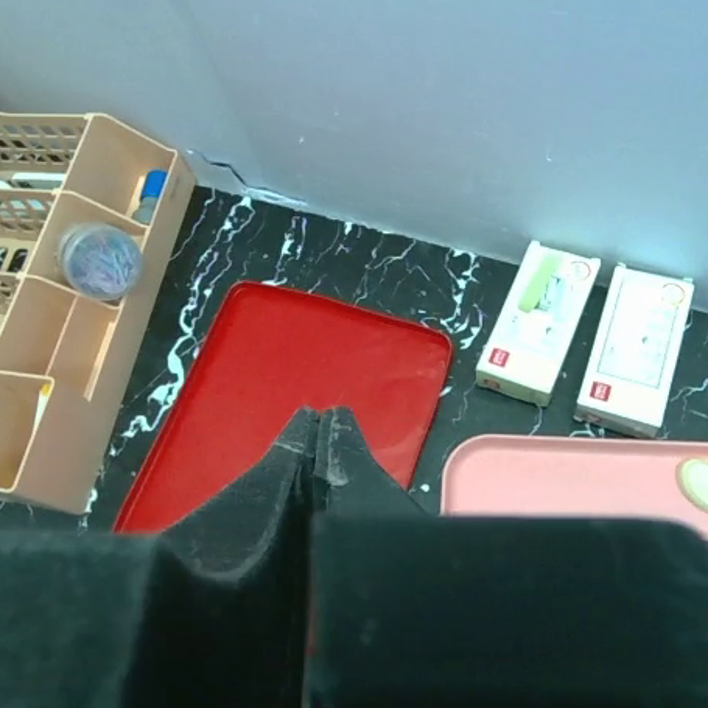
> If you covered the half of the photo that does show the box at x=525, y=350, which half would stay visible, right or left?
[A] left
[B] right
A
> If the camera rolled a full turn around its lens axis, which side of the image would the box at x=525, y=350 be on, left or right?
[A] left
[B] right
B
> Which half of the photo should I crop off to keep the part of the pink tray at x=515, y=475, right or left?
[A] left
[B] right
A
